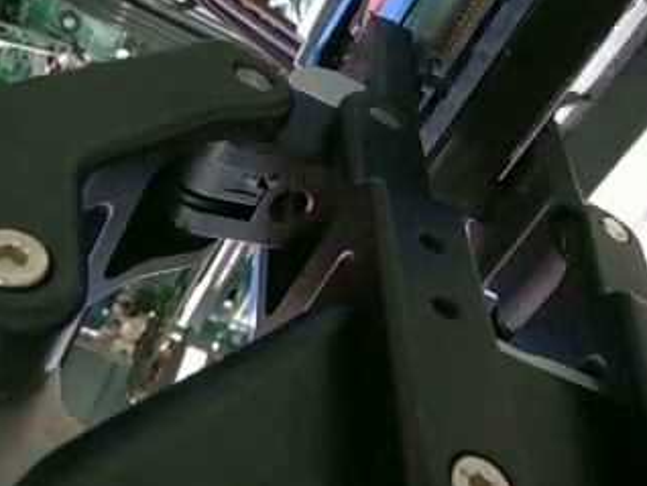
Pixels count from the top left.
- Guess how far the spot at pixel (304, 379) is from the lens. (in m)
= 0.077
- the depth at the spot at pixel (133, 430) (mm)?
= 67
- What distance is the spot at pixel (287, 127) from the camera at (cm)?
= 11.1
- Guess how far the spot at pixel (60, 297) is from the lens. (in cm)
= 7.0
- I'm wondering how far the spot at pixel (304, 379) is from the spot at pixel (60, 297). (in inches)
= 0.9
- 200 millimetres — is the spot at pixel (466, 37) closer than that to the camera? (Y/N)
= Y
